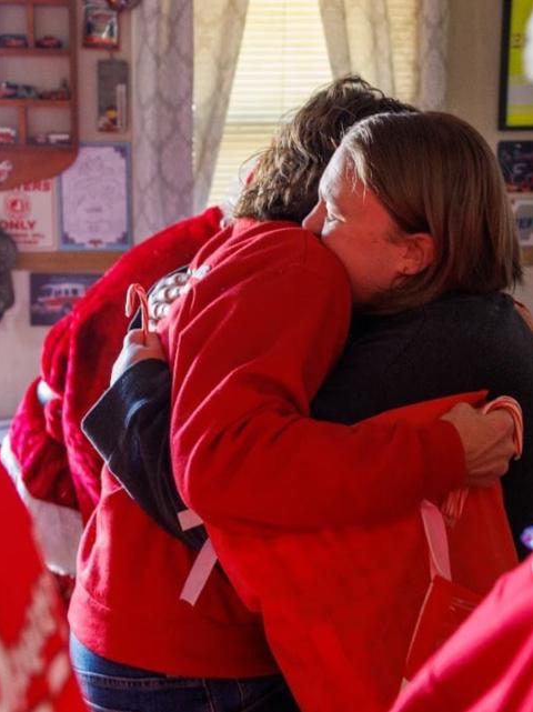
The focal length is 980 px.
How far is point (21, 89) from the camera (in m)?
2.855
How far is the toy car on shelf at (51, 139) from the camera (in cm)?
290.6
